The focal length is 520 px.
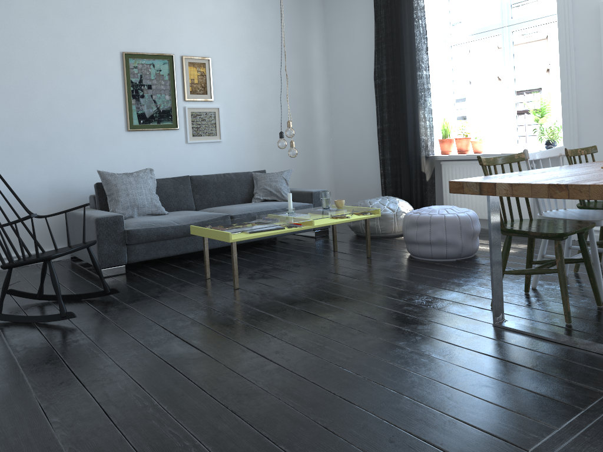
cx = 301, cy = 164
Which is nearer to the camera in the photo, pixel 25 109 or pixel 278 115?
pixel 25 109

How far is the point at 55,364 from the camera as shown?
2.38 m

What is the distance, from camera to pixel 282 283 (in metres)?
3.58

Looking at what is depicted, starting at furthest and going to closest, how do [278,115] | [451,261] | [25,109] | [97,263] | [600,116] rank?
[278,115] → [25,109] → [600,116] → [451,261] → [97,263]

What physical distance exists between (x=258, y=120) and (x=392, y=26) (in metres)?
1.91

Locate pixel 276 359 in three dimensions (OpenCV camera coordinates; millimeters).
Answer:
(-110, 858, 2279)

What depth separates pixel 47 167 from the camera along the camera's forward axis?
490cm

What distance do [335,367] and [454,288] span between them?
52.8 inches

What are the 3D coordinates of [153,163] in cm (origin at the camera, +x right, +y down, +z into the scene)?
(-157, 0, 551)

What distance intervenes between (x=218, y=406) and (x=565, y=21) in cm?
416

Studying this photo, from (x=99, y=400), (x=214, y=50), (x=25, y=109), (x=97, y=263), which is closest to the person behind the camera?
(x=99, y=400)

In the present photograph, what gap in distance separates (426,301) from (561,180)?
1.10m

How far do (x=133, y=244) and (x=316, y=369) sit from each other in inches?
99.5

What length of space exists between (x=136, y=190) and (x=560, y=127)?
4058mm

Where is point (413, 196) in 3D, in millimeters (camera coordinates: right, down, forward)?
(1231, 352, 5690)

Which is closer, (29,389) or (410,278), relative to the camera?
(29,389)

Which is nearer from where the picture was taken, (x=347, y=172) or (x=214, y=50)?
(x=214, y=50)

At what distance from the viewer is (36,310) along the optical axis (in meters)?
3.27

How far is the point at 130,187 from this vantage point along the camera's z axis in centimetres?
470

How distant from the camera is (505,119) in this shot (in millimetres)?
5457

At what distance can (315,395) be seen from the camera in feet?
6.31

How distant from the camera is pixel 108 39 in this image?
524cm

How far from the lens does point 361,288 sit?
11.0ft
